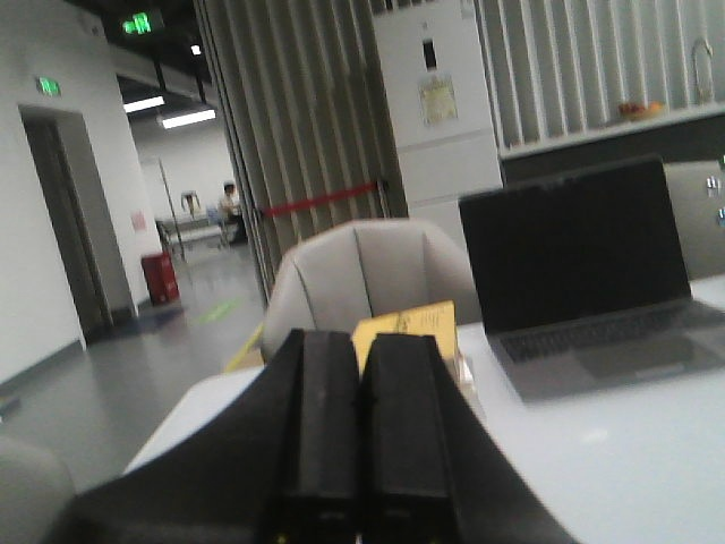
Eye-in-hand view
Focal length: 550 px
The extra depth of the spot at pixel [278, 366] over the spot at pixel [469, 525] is 1.3 inches.
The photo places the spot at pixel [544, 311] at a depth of 32.4 inches.
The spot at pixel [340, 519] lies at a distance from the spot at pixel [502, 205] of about 31.3 inches.
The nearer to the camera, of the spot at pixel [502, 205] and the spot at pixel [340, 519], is the spot at pixel [340, 519].
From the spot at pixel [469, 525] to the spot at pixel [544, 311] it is 31.6 inches.
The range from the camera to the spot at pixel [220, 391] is 34.2 inches.
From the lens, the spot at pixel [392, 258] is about 47.8 inches away.
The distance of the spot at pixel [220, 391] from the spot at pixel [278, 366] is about 32.3 inches.
